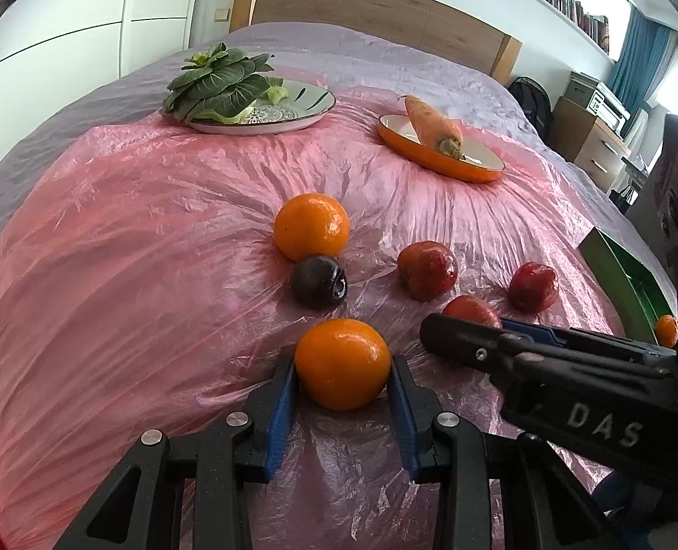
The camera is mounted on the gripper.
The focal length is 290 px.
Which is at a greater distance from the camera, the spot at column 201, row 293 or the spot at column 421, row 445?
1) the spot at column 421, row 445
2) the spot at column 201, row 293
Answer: 2)
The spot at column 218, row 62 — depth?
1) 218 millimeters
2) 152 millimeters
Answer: 1)
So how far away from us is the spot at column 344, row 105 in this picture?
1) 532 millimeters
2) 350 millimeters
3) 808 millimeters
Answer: 2)
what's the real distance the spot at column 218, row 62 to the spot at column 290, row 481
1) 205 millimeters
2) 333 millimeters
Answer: 2)
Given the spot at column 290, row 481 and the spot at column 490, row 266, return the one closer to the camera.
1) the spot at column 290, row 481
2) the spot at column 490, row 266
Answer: 1)
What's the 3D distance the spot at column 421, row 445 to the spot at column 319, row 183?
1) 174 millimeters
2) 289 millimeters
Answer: 1)
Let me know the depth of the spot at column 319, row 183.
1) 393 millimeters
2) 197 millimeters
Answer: 2)
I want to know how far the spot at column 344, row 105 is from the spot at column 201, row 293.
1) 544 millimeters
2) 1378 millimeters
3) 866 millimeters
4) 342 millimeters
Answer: 4)
